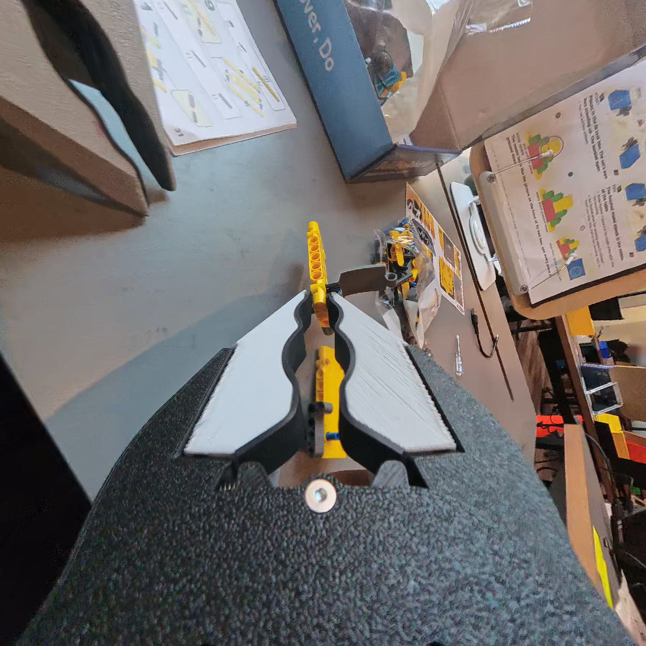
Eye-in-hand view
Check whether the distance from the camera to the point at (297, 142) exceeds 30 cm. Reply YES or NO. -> NO.
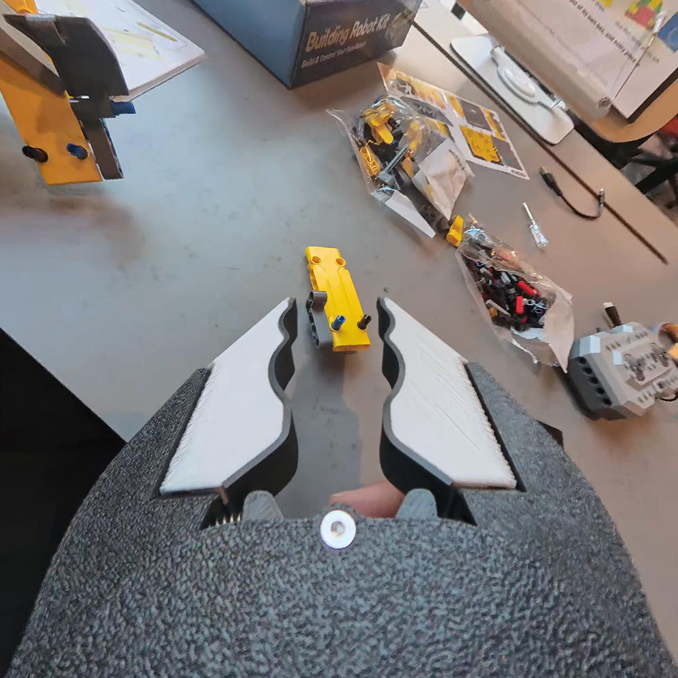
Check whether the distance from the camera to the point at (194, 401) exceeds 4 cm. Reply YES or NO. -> YES.
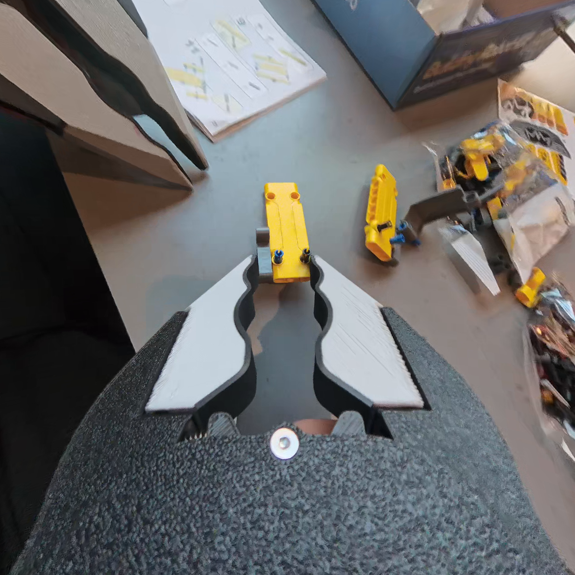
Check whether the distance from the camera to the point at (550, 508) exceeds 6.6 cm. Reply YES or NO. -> YES.
